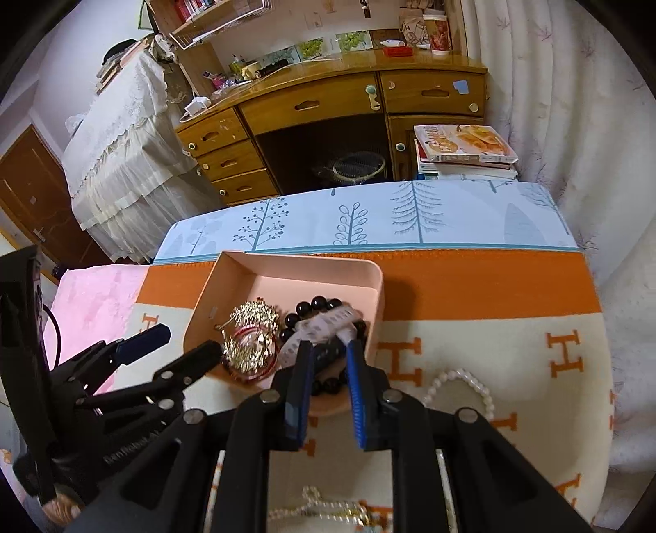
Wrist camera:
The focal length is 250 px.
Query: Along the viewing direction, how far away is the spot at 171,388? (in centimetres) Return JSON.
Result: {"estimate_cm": 10.7}
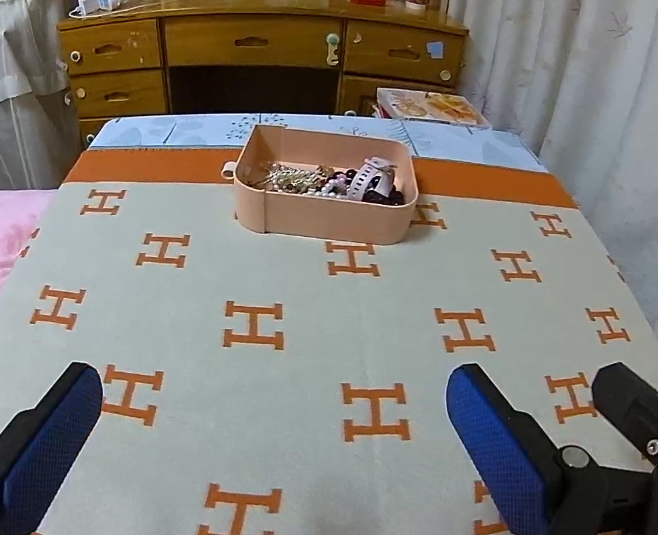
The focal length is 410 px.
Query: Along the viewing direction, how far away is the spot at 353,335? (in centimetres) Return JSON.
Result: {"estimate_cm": 31.7}
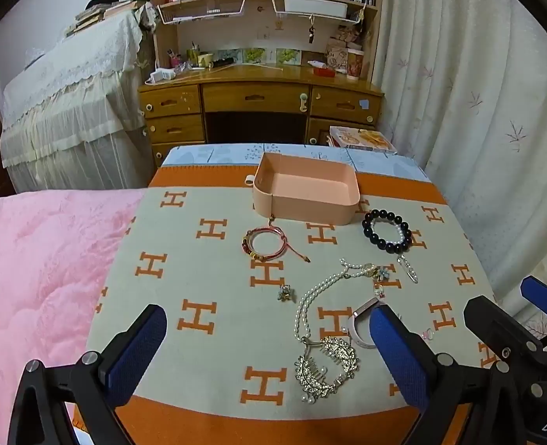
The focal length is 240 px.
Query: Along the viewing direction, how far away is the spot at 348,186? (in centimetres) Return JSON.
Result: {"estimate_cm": 45.6}
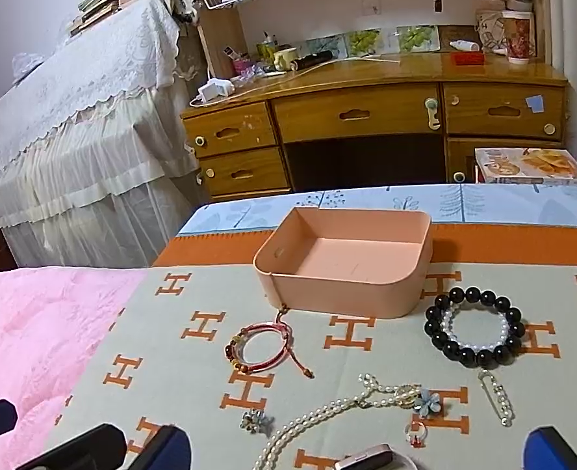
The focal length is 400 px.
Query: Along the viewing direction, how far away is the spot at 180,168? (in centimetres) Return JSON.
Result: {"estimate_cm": 145.1}
